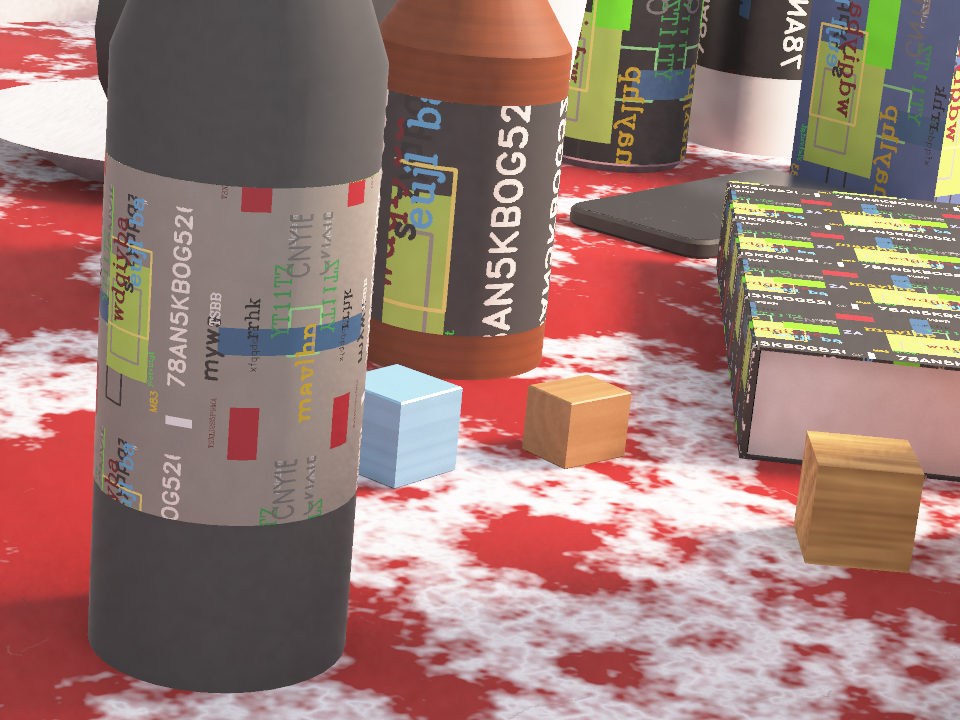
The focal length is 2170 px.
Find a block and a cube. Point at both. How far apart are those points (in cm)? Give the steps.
Block: at (858, 501), depth ~ 57.8 cm
Cube: at (408, 426), depth ~ 60.6 cm
Offset across the image ~ 12.2 cm
Depth offset = 60.6 - 57.8 = 2.8 cm
Distance = sqrt(offset across the image**2 + depth offset**2) = sqrt(12.2**2 + 2.8**2) = 12.5 cm
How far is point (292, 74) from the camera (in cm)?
44.1
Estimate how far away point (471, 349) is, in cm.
70.8
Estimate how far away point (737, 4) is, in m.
1.094
